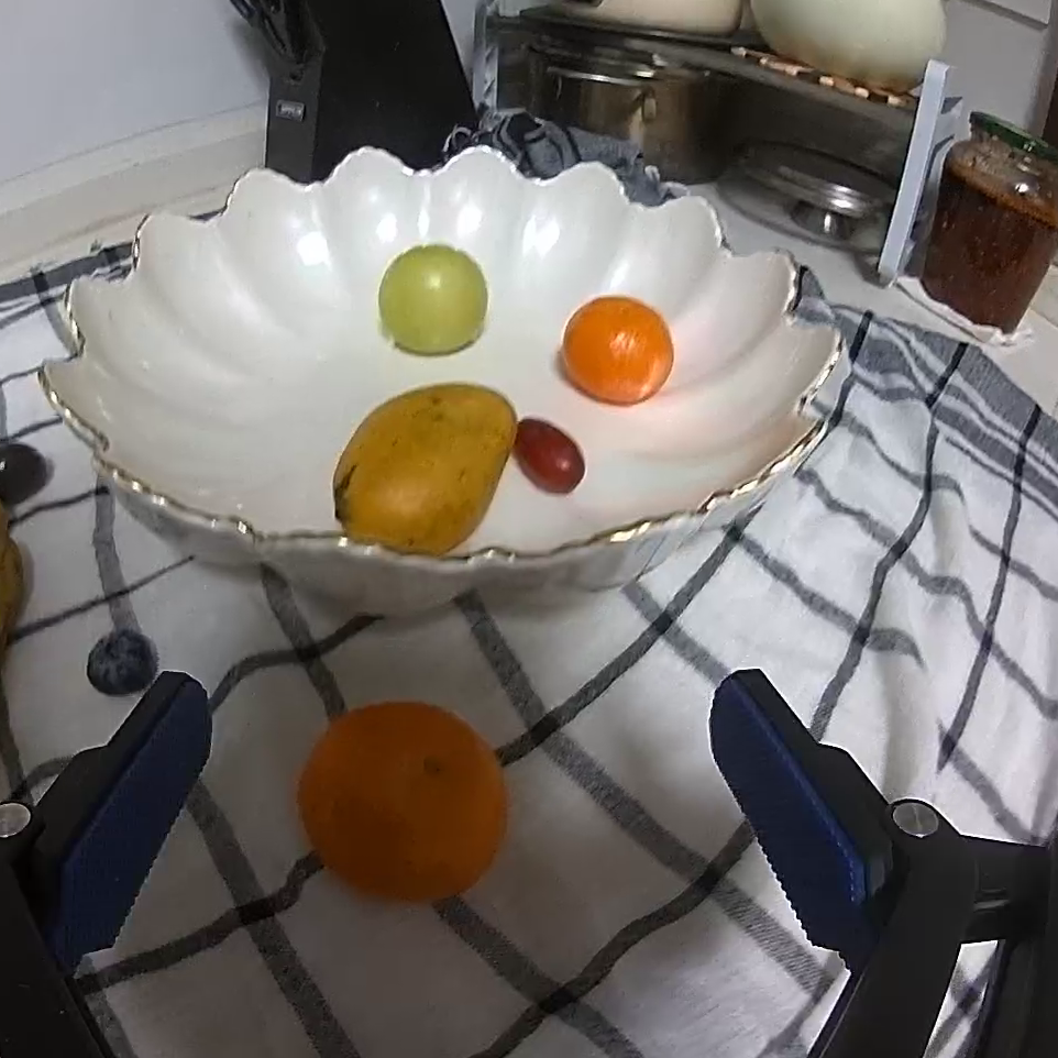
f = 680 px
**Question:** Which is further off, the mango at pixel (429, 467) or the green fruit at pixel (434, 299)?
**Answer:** the green fruit

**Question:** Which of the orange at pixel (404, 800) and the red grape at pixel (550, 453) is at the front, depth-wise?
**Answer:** the orange

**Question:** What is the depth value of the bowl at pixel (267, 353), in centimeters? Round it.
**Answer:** around 30cm

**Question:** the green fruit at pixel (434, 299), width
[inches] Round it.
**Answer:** around 2in

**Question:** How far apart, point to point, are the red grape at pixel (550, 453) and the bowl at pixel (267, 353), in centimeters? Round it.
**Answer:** around 15cm

